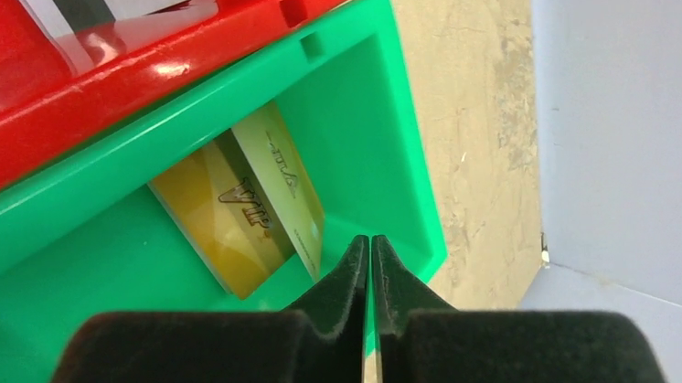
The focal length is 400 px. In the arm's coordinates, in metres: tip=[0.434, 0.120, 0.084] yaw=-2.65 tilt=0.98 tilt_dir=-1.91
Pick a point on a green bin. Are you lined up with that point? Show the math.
Green bin: pixel (88, 253)
Spot straight below the gripper: (295, 214)
Gap right in the image ≈ -0.074 m
Gap up in the image ≈ -0.003 m
Image right, in the arm's axes = (cos(yaw), sin(yaw)) = (cos(-2.65), sin(-2.65)) = (-0.882, -0.472)
Image up, in the arm's axes = (-sin(yaw), cos(yaw)) = (0.472, -0.882)
Move = gap right · image right + gap up · image up = -0.074 · (-0.882, -0.472) + (-0.003) · (0.472, -0.882) = (0.064, 0.038) m
Goal = tip + move = (0.434, 0.120) + (0.064, 0.038) = (0.498, 0.158) m
Distance to move = √(0.064² + 0.038²) = 0.074 m
Lined up (within 0.02 m)? 0.074 ≥ 0.02, so no
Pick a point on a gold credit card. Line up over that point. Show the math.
Gold credit card: pixel (262, 135)
Spot straight below the gripper: (295, 214)
Gap right in the image ≈ -0.011 m
Gap up in the image ≈ 0.037 m
Image right, in the arm's axes = (cos(yaw), sin(yaw)) = (cos(-2.65), sin(-2.65)) = (-0.882, -0.472)
Image up, in the arm's axes = (-sin(yaw), cos(yaw)) = (0.472, -0.882)
Move = gap right · image right + gap up · image up = -0.011 · (-0.882, -0.472) + 0.037 · (0.472, -0.882) = (0.027, -0.027) m
Goal = tip + move = (0.434, 0.120) + (0.027, -0.027) = (0.461, 0.093) m
Distance to move = √(0.027² + (-0.027)²) = 0.038 m
Lined up to begin with (within 0.02 m)? 0.038 ≥ 0.02, so no
